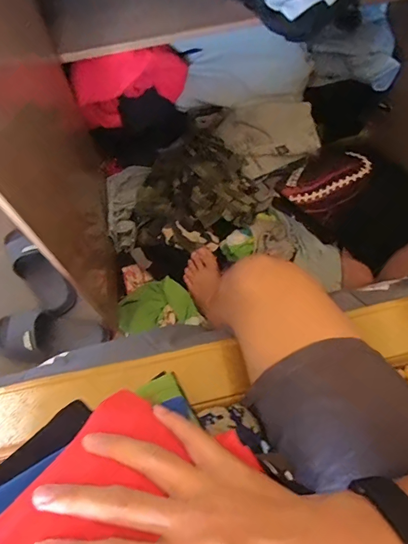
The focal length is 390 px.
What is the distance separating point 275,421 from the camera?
430 millimetres

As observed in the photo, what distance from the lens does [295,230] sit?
100.1 centimetres

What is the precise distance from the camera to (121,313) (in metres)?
1.03

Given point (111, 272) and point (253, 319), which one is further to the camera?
point (111, 272)

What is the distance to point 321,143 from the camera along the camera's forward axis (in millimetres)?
1085

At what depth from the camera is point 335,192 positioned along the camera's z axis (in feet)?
3.26

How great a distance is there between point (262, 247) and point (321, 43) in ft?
1.89

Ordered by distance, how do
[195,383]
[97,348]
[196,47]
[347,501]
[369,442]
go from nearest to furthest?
[347,501]
[369,442]
[195,383]
[97,348]
[196,47]

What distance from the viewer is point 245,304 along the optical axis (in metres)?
0.48

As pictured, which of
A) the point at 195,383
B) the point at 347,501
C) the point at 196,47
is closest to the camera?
the point at 347,501

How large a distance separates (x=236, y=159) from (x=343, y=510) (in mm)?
860

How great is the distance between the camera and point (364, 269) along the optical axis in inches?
39.00

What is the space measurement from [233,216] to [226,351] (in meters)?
0.53

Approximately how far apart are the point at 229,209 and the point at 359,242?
1.153ft

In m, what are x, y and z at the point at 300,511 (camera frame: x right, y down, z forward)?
(0.060, 0.148, 0.243)

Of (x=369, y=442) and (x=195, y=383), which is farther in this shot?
(x=195, y=383)

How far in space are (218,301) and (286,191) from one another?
58.1 centimetres

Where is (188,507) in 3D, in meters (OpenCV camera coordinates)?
(-0.010, 0.148, 0.246)

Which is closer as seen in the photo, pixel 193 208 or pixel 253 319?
pixel 253 319

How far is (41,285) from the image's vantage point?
107.0 centimetres

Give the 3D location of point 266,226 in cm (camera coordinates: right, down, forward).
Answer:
(15.9, -11.6, 100.0)

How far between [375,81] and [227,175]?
1.634 ft

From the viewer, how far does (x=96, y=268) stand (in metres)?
1.04
